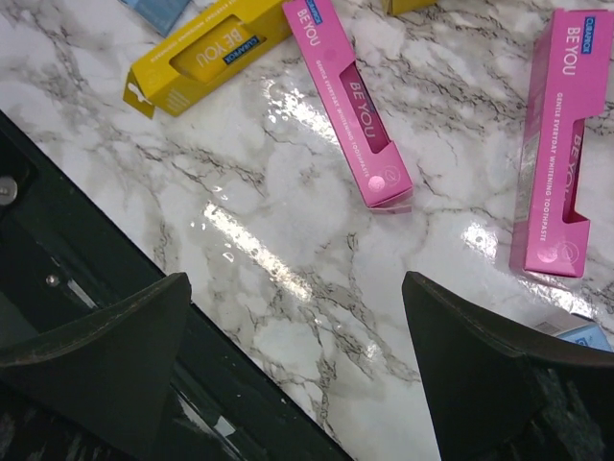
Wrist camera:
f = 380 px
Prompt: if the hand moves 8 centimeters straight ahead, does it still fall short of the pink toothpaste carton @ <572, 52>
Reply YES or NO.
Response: YES

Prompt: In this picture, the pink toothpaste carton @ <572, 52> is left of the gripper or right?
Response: right

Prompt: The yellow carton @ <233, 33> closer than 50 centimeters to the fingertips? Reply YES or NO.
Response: YES

